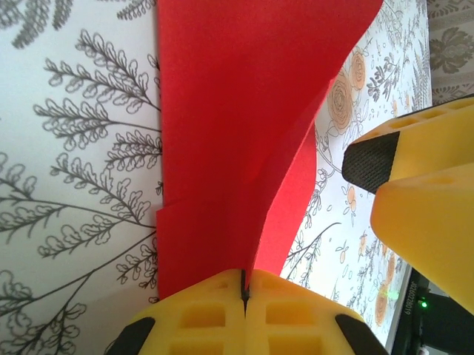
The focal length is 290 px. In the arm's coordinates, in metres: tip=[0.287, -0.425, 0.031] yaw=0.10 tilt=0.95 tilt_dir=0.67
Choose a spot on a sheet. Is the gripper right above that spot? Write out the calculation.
Sheet: at (222, 111)
Where the gripper would land: (215, 274)
Gap right in the picture ~ -0.003 m
Gap up in the picture ~ 0.057 m
Picture right, in the arm's axes = (cos(yaw), sin(yaw)) = (cos(0.10), sin(0.10)) = (0.995, 0.100)
Picture up, in the arm's axes = (-sin(yaw), cos(yaw)) = (-0.100, 0.995)
Move = gap right * picture right + gap up * picture up = -0.003 * (0.995, 0.100) + 0.057 * (-0.100, 0.995) = (-0.009, 0.056) m
Goal = tip + move = (0.287, -0.425) + (-0.009, 0.056) = (0.278, -0.369) m
Distance to move = sqrt((-0.009)**2 + 0.056**2) = 0.057 m
Lined up (within 0.02 m)? 0.057 >= 0.02, so no
